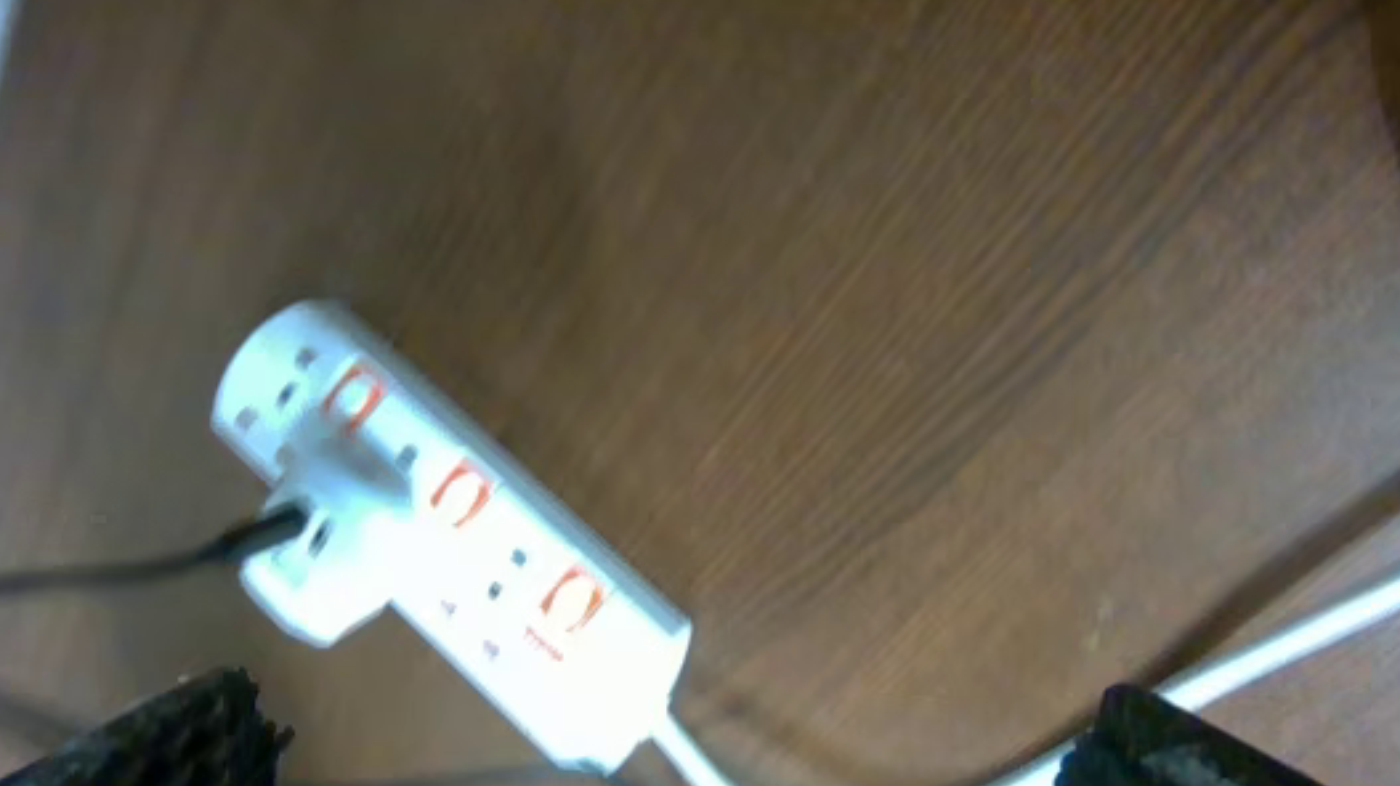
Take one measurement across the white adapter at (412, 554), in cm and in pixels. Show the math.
Actual span ≈ 20.8 cm
Endpoints: (221, 384), (631, 750)
Span in the image = √((631 − 221)² + (750 − 384)²) = 550 px
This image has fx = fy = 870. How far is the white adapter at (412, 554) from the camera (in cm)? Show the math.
Distance from the camera = focal length × actual span ÷ span in the image = 870 × 20.8 ÷ 550 = 32.9 cm
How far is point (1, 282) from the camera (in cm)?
40.7
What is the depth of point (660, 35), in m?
0.272
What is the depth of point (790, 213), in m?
0.267
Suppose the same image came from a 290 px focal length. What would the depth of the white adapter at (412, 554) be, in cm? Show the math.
Distance from the camera = focal length × actual span ÷ span in the image = 290 × 20.8 ÷ 550 = 11.0 cm
